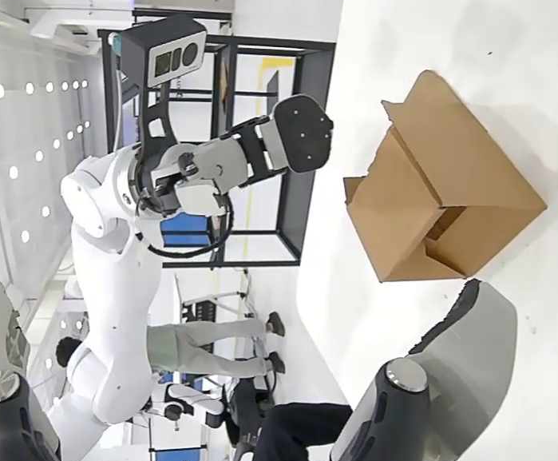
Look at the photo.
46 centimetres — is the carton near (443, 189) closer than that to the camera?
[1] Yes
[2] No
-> [1] Yes
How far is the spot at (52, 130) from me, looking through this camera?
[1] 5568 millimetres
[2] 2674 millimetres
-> [1] 5568 millimetres
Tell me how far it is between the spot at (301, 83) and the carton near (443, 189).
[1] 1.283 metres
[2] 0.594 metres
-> [1] 1.283 metres
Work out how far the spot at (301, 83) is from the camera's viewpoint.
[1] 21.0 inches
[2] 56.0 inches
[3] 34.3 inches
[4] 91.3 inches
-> [2] 56.0 inches
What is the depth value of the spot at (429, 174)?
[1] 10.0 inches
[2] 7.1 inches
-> [1] 10.0 inches
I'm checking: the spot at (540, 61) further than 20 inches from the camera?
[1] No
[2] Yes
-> [1] No
